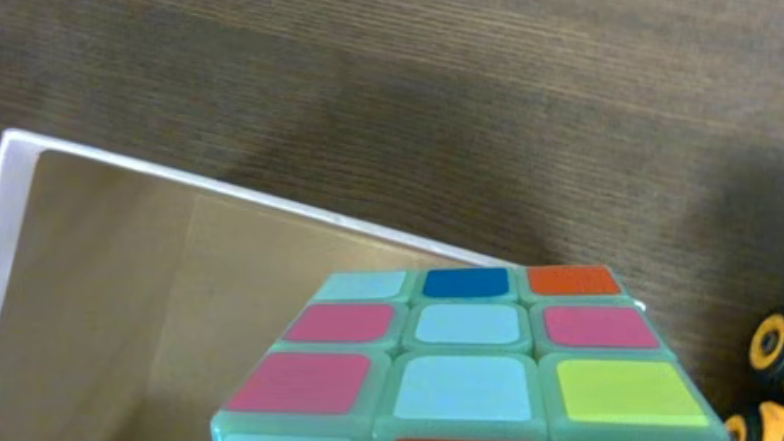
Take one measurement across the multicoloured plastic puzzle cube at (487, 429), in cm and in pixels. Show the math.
True span ≈ 5.9 cm
Edge pixels: (214, 434), (721, 425)
Apparent span = √((721 − 214)² + (434 − 425)²) = 507 px
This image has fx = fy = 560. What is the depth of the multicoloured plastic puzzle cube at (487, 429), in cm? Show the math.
Depth = focal length × true span ÷ apparent span = 560 × 5.9 ÷ 507 = 6.5 cm
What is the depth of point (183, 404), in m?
0.26
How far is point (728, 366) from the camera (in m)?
0.23
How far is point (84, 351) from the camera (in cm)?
20.9
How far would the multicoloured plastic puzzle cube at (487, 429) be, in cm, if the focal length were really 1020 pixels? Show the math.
Depth = focal length × true span ÷ apparent span = 1020 × 5.9 ÷ 507 = 11.9 cm
